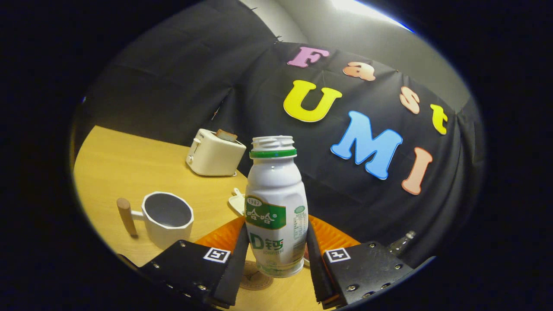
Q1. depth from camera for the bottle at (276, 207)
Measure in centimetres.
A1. 9.7 cm

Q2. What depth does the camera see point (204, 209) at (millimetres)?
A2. 370 mm

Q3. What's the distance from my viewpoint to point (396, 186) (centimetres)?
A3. 57.6 cm

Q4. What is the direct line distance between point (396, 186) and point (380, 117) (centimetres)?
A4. 46.2 cm

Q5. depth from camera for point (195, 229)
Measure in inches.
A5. 10.6 in

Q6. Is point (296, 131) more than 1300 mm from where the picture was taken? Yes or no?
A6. No

